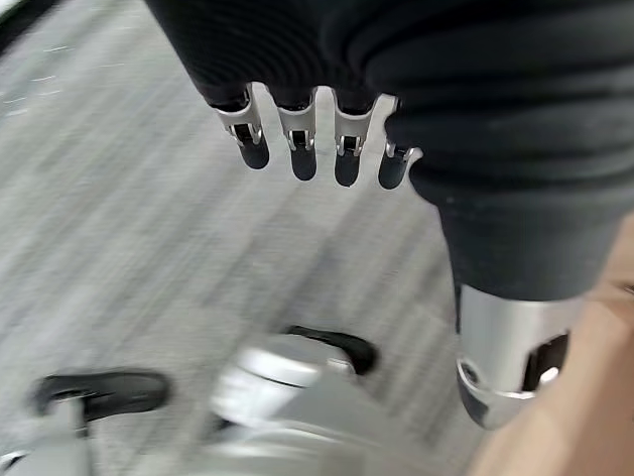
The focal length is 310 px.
In this image, the depth of pixel (x=341, y=256) is roughly 61 cm.
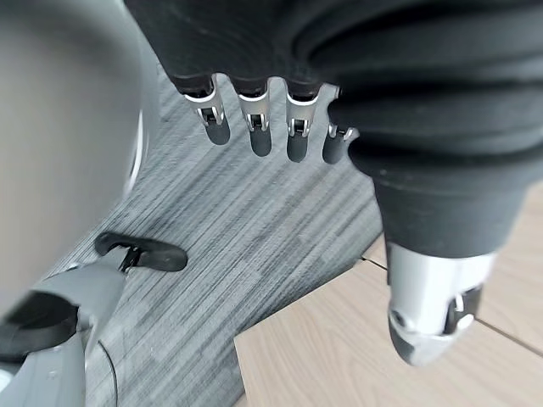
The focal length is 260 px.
In this image, the depth of pixel (x=288, y=387) is roughly 53 cm.
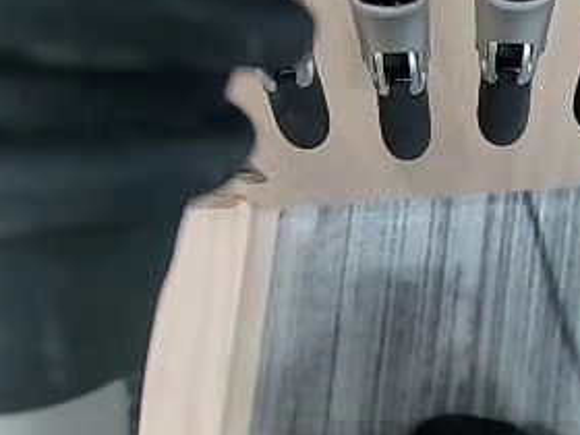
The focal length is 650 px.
In this image, the depth of pixel (x=177, y=1) is roughly 6 cm.
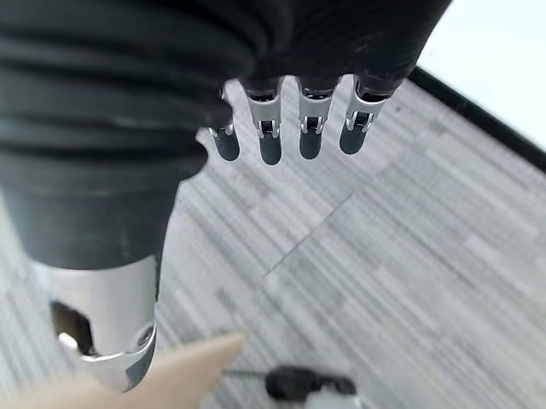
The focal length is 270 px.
In this image, the depth of pixel (x=386, y=53) is roughly 7 cm.
